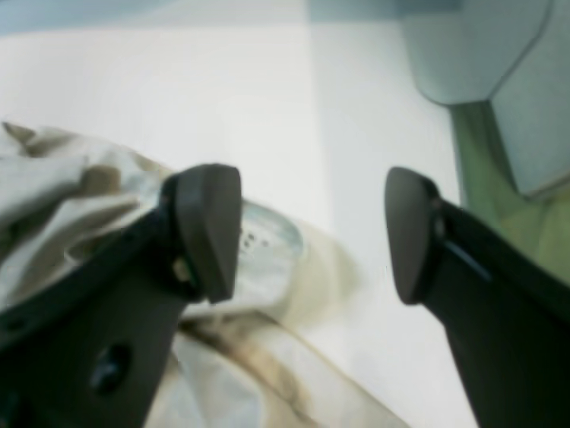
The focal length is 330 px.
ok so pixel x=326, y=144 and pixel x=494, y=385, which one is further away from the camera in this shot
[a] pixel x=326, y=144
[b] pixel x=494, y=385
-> [a] pixel x=326, y=144
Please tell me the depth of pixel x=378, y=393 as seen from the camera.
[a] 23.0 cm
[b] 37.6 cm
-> [a] 23.0 cm
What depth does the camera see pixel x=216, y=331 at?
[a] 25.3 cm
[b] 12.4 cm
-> [a] 25.3 cm
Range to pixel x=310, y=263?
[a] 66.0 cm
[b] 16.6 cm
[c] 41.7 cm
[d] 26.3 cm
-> [d] 26.3 cm
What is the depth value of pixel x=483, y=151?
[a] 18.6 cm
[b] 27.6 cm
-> [b] 27.6 cm
